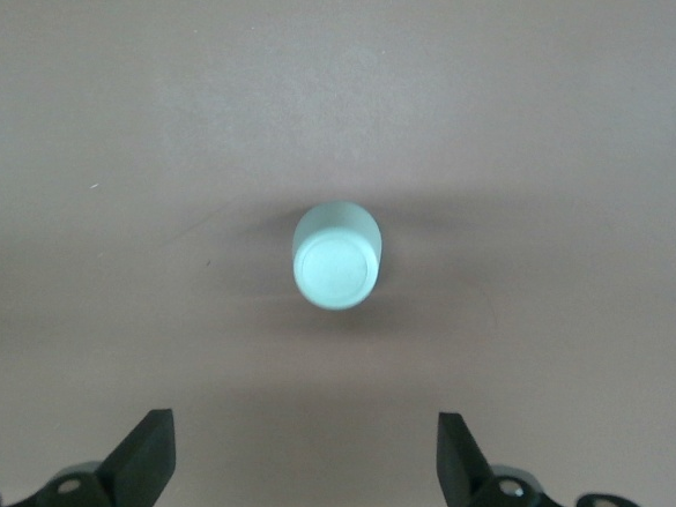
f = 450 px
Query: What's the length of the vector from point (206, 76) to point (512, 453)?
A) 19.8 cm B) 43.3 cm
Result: B
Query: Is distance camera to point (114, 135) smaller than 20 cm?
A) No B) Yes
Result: A
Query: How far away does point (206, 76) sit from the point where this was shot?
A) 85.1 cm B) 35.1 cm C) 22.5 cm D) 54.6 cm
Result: B
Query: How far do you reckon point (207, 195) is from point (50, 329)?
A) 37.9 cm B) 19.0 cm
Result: B
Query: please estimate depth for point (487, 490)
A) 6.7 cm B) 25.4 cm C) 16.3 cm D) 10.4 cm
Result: D
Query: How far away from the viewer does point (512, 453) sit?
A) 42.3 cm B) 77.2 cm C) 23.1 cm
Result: A
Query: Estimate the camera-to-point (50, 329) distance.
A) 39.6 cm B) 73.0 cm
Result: A
